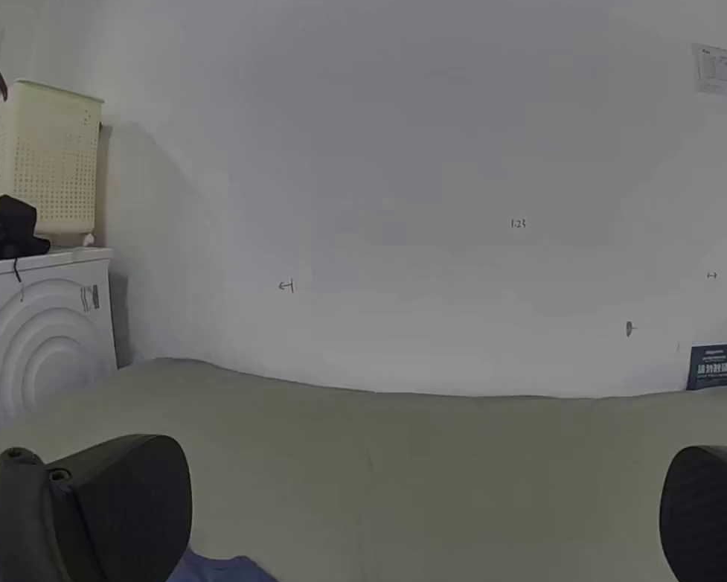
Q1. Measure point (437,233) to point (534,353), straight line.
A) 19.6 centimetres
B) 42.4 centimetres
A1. B)

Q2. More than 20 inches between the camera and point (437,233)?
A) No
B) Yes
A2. B)

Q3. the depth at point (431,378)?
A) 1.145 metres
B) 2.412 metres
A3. A)

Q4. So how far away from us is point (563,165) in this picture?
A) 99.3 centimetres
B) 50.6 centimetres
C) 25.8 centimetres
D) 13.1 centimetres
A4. A)

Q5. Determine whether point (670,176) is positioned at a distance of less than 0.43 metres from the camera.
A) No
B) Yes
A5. A)

